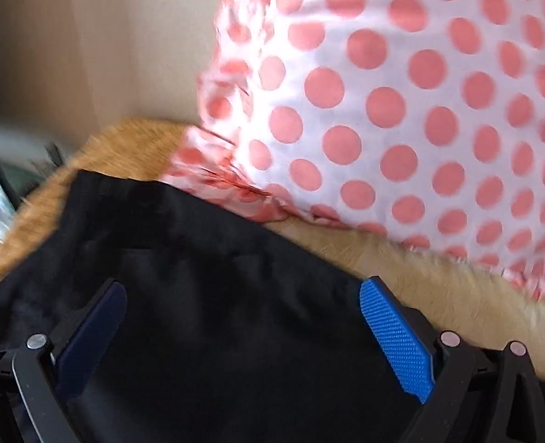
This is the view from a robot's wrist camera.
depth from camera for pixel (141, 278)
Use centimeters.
That's 18.4 cm.

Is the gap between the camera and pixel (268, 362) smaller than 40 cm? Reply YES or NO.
YES

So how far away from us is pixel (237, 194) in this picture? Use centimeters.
About 26.3 cm.

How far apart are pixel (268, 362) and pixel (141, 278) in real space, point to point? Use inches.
The distance is about 4.1 in.

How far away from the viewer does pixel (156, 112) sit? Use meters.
It's roughly 0.378 m from the lens.

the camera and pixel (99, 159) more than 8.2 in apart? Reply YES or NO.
YES

